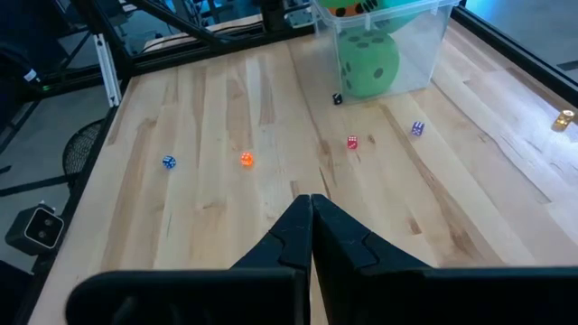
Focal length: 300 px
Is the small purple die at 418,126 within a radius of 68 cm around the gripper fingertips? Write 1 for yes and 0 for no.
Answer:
1
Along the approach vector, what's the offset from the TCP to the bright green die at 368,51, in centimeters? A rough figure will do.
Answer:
35 cm
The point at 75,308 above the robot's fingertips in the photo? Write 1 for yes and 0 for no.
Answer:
0
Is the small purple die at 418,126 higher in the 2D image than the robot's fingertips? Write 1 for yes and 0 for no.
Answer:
1
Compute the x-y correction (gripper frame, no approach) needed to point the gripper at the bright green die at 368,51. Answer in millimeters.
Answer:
right 104 mm, then up 55 mm
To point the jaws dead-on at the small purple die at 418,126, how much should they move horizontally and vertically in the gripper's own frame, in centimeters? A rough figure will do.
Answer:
right 17 cm, then down 4 cm
